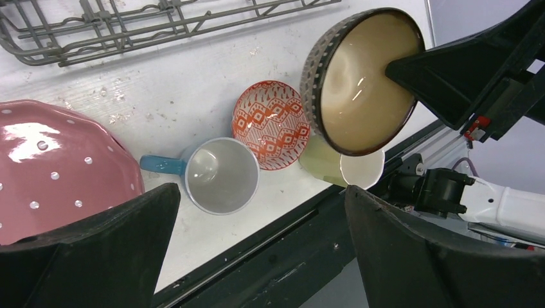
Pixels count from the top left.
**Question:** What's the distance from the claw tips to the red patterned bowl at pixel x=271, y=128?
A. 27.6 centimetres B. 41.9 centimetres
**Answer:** A.

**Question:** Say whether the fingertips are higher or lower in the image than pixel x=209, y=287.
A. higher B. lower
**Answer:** A.

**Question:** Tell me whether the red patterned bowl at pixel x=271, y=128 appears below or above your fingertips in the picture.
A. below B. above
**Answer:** B.

